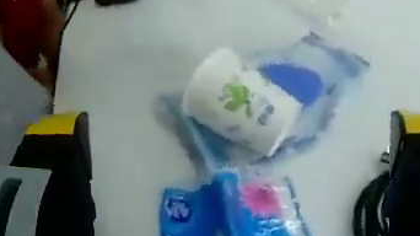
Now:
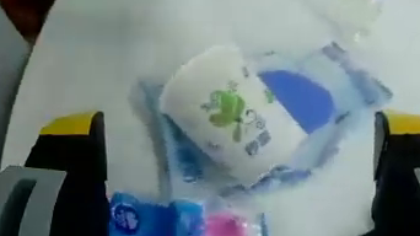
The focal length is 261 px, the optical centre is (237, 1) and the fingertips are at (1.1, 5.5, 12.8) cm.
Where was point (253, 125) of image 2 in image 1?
[259, 103]
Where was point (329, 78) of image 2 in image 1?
[313, 60]
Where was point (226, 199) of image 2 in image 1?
[253, 166]
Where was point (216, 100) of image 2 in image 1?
[227, 91]
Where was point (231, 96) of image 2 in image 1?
[237, 86]
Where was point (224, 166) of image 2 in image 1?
[244, 142]
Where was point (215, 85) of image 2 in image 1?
[223, 80]
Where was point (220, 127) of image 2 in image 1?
[234, 111]
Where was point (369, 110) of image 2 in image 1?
[353, 80]
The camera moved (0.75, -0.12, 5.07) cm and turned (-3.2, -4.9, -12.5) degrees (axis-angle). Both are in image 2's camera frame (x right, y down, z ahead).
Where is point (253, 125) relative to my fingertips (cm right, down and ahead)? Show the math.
Same point in image 1: (259, 103)
Lens distortion: too large to triangulate
Depth by eye: about 13.2 cm
Right of the camera: about 0.9 cm
Down from the camera: about 6.9 cm
Offset = (right, down, depth) - fingertips = (0.9, 6.9, 13.2) - (1.1, 5.5, 12.8) = (-0.2, 1.4, 0.4) cm
Is that point where the fingertips would close? maybe
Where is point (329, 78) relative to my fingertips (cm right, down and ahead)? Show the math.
Same point in image 1: (313, 60)
Lens distortion: significant, but it mostly cancels in the depth
Without the rotation = (313, 60) rotated by (3.2, 4.9, 12.5) degrees = (323, 64)
Disparity in y = 64 - 78 = -14 px
Pixels from centre = 64 - 1 = 63 px
Depth = (focal length * move down - pixels from centre * move ahead) / disparity = (261 * (-0.12) - 63 * 5.07) / (-14) = (-31.32 - 319.41) / (-14) = -350.73 / (-14) = 25.1 cm
Right of the camera: about 9.5 cm
Down from the camera: about 8.0 cm
Offset = (right, down, depth) - fingertips = (9.5, 8.0, 25.1) - (1.1, 5.5, 12.8) = (8.4, 2.5, 12.3) cm
Is that point where the fingertips would close? no
